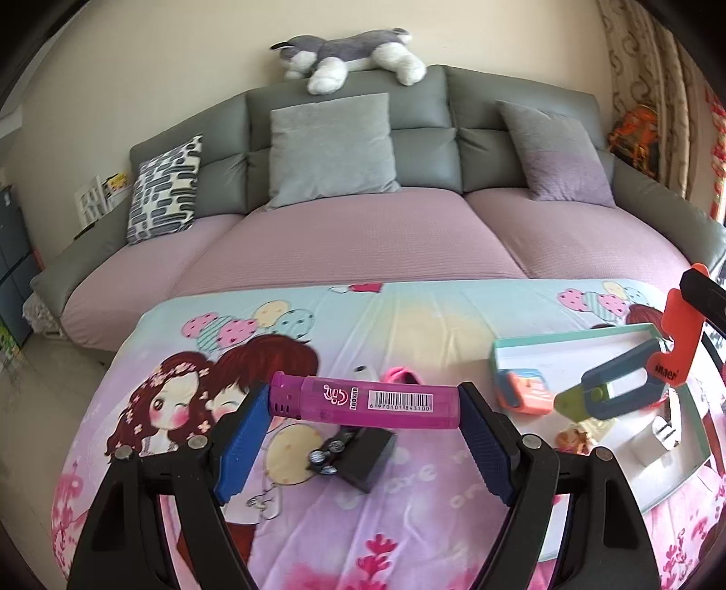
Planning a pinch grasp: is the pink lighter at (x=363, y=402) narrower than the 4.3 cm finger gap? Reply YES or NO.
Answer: YES
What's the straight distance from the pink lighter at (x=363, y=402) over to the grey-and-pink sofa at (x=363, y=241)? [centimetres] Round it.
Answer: I'd say 47 cm.
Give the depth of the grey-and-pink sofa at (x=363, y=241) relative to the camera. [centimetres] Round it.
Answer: 54 cm, roughly.
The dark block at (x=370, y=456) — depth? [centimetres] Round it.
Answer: About 20 cm from the camera.
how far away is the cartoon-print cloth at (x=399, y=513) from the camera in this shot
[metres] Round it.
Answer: 0.19 m.
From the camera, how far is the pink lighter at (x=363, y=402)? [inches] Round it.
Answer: About 4 in from the camera.
